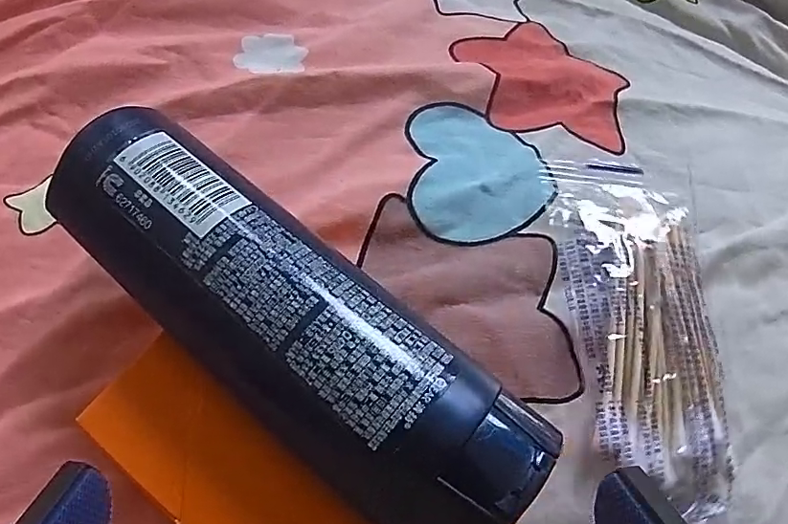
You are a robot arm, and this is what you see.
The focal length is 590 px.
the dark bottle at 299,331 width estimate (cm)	3.8
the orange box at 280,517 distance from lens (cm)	12.7
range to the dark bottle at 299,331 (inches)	4.5
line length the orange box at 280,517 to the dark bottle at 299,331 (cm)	4.5
